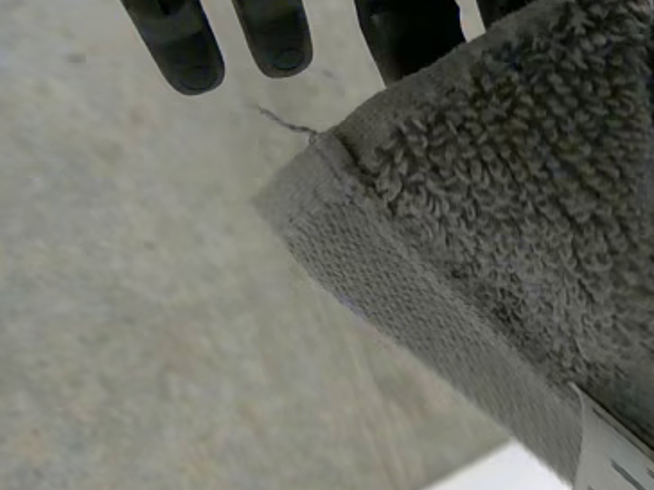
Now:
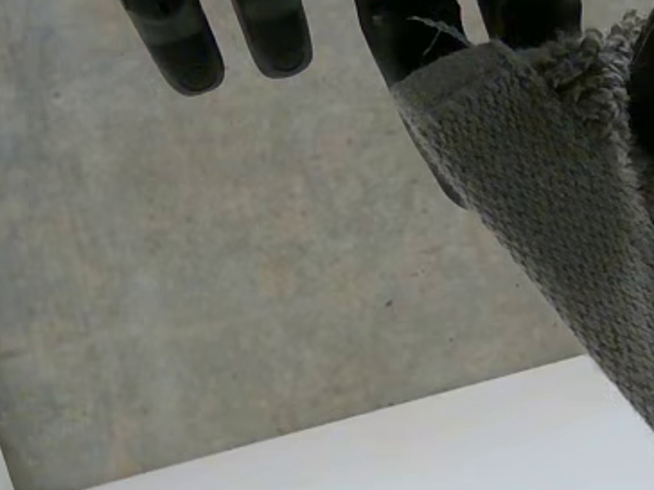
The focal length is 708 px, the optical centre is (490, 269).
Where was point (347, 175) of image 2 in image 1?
[84, 377]
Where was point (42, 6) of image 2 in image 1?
out of view
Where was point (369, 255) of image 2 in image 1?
[125, 462]
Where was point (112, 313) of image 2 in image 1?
out of view
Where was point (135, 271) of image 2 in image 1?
out of view
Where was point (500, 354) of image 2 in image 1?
out of view
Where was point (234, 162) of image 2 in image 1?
out of view
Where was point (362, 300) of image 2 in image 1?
out of view
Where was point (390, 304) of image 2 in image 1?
out of view
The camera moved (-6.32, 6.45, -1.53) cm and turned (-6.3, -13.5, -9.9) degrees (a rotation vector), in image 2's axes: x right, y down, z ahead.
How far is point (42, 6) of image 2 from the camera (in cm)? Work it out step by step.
In image 1: out of view, so can't triangulate
Depth ≈ 59.3 cm
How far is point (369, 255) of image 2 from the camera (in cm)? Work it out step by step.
In image 1: (125, 462)
Lens distortion: small
Corrected for the turn = (125, 462) rotated by (6.3, 13.5, 9.9) degrees = (303, 323)
Shift in y = 323 − 255 = 68 px
Pixels from centre = 323 − 269 = 54 px
Depth = (focal length × move down − pixels from centre × move ahead) / shift = (708 × 6.45 − 54 × (-1.53)) / 68 = (4566.6 − (-82.62)) / 68 = 4649.22 / 68 = 68.4 cm
